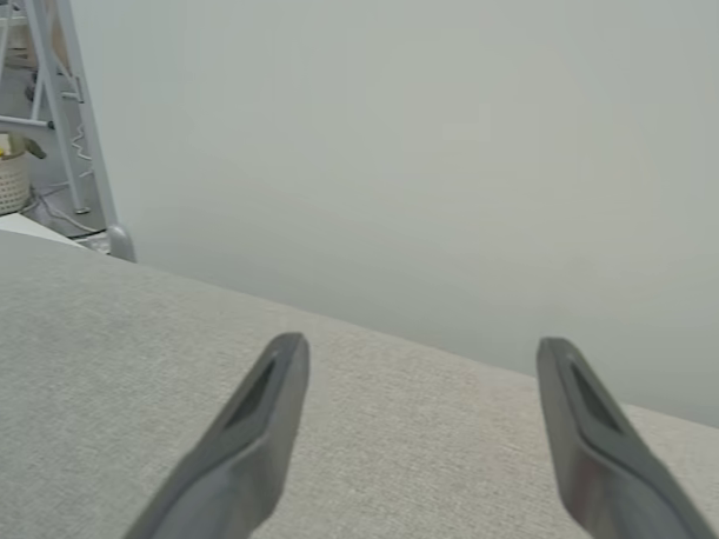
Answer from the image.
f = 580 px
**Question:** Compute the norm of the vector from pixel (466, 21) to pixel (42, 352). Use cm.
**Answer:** 43.6

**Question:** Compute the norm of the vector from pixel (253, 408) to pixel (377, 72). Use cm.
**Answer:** 54.5

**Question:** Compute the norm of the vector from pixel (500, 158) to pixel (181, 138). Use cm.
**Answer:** 42.9

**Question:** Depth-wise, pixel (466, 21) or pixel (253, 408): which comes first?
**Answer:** pixel (253, 408)

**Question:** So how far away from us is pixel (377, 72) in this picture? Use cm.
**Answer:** 58.8

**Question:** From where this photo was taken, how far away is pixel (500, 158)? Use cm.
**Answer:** 55.4

